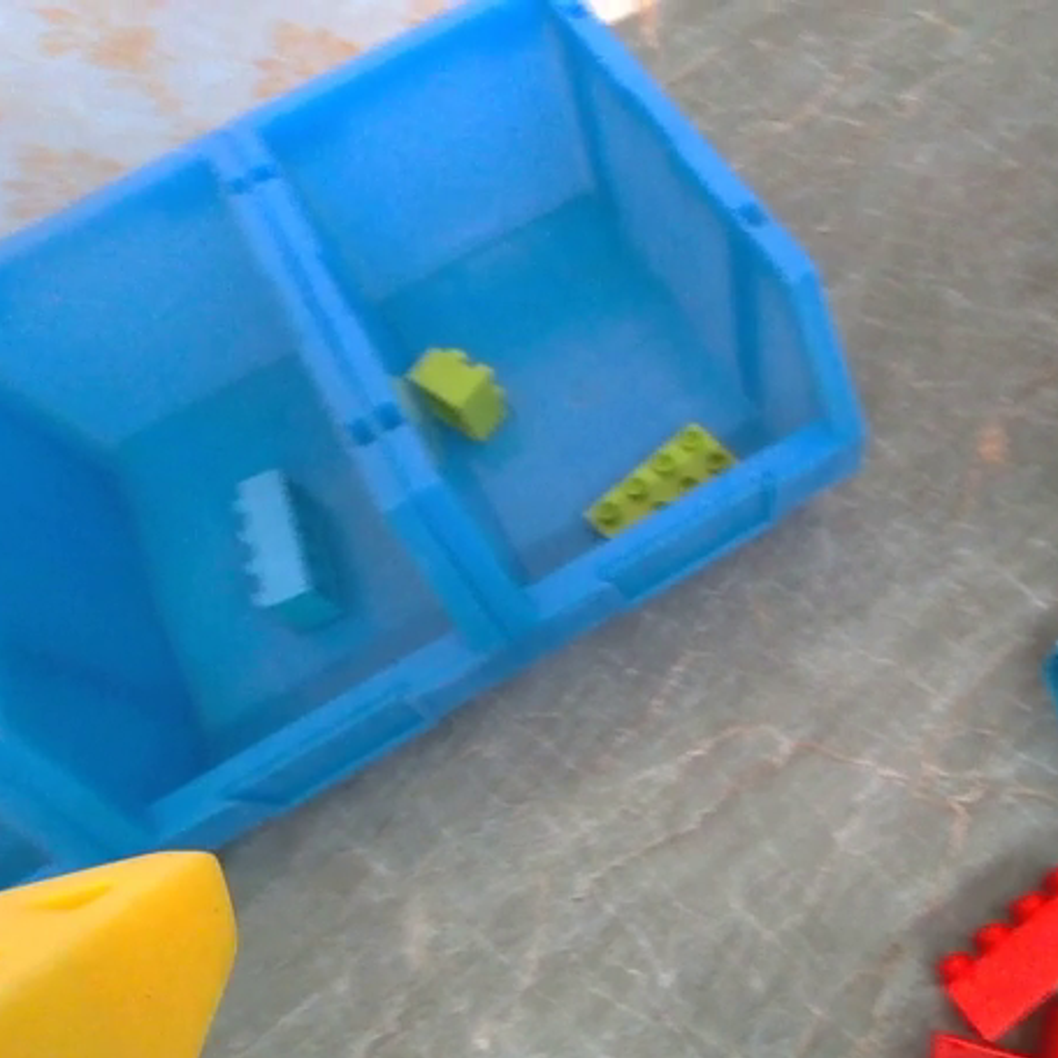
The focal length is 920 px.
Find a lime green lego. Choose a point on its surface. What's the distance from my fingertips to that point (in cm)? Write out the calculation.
Where the fingertips would meet: pixel (680, 896), depth ≈ 9.4 cm
Lime green lego: pixel (692, 453), depth ≈ 39.3 cm
Forward = object depth − fingertip depth = 39.3 − 9.4 = 29.9 cm
Right of the fingertips ≈ 0.9 cm
Down from the fingertips ≈ -8.0 cm
Straight-line distance = √(forward² + right² + down²) = √(29.9² + 0.9² + (-8.0)²) = 31.0 cm
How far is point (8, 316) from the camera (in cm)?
37.5
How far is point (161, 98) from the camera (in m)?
0.471
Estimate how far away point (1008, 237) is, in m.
0.432
